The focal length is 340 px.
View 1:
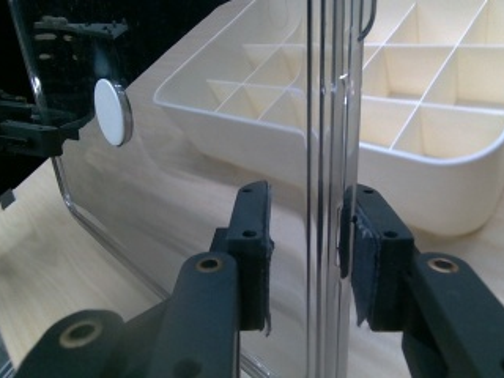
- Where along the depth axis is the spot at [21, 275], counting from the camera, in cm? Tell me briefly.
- The depth of the spot at [21, 275] is 38.3 cm.
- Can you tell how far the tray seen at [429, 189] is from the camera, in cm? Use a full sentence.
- The z-distance from the camera to the tray seen at [429, 189] is 16.6 cm.
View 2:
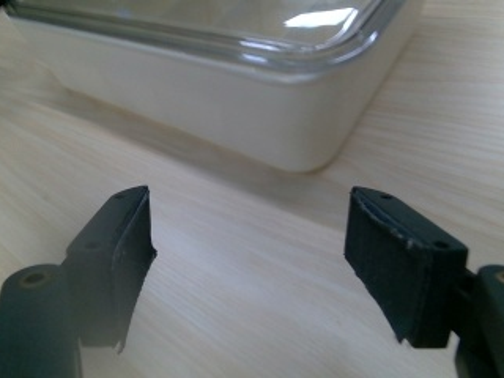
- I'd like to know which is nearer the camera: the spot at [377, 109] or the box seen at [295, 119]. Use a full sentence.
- Looking at the spot at [377, 109] and the box seen at [295, 119], what sits nearer the lens is the box seen at [295, 119].
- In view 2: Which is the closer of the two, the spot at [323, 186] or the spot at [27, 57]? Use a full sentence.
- Between the spot at [323, 186] and the spot at [27, 57], the one that comes first in depth is the spot at [323, 186].
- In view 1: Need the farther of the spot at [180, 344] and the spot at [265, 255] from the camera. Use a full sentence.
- Between the spot at [265, 255] and the spot at [180, 344], the one that lies farther from the camera is the spot at [265, 255].
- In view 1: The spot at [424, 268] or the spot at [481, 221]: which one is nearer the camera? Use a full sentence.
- Of the spot at [481, 221] and the spot at [424, 268], the one nearer the lens is the spot at [424, 268].
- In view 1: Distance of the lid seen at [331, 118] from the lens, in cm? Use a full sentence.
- The lid seen at [331, 118] appears at a camera distance of 7.7 cm.
